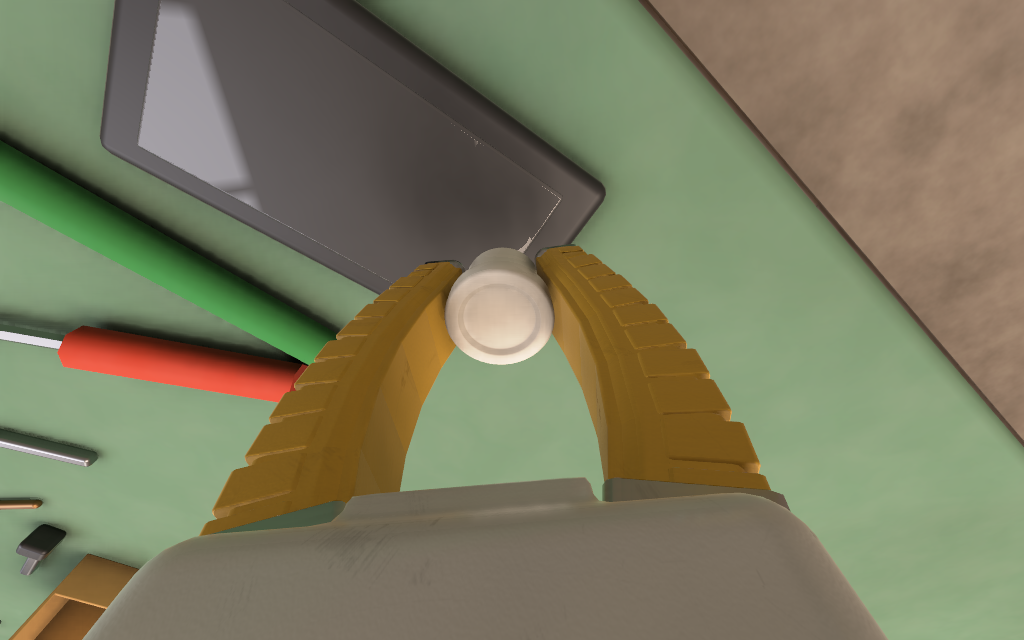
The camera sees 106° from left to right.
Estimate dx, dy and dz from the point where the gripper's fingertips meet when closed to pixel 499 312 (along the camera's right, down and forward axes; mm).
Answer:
(0, 11, -26)

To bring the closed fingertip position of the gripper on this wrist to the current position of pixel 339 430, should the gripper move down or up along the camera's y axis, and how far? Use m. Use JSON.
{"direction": "down", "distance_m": 0.037}

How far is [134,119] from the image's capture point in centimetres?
17.7

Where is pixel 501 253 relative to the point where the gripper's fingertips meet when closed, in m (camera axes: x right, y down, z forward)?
(0.000, -0.013, -0.012)

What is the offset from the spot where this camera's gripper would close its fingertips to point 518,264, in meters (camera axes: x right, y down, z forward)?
(0.006, -0.006, -0.029)

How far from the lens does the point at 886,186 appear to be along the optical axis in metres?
0.921

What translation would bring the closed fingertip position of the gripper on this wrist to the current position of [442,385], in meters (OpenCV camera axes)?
(-0.045, 0.060, 0.105)

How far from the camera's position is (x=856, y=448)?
306 millimetres

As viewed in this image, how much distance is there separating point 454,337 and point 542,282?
0.039 m

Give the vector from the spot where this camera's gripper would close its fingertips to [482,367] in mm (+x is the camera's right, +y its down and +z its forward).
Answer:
(-16, 46, 97)

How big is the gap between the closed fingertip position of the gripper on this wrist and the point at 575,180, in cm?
6.9

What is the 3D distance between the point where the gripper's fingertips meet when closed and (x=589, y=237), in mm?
77

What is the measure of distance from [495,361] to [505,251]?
4.5 cm

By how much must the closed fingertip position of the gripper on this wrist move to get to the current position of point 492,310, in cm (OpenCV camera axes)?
(-0.3, 1.1, -2.6)

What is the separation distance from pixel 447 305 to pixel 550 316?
0.037 m

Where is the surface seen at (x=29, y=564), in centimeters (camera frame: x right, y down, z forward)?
(-45.7, 23.1, 36.9)

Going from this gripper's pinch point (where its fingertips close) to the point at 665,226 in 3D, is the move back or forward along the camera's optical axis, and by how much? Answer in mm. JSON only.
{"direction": "forward", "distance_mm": 49}

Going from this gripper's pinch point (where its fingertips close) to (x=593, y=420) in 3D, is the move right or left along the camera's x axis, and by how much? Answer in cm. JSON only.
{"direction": "right", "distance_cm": 2.7}

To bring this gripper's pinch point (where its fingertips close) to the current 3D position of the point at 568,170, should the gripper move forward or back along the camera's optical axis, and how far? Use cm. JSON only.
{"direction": "forward", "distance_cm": 2.1}

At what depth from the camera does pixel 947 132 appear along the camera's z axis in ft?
2.831
